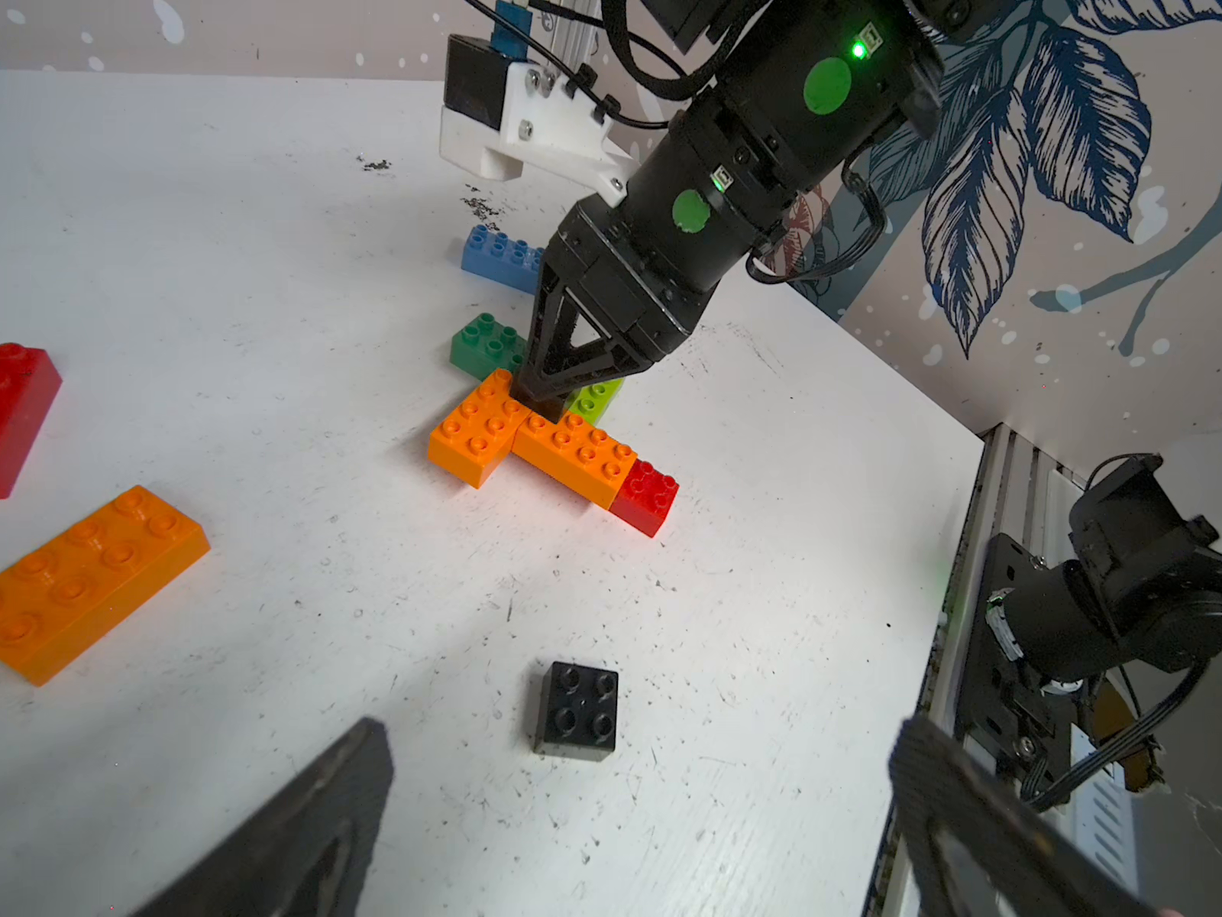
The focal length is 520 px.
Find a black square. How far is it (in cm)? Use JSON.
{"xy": [578, 689], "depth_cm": 22.8}
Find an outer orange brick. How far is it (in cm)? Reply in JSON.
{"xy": [79, 584], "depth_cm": 18.4}
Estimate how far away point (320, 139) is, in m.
0.439
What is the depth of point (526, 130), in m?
0.220
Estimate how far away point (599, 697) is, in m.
0.228
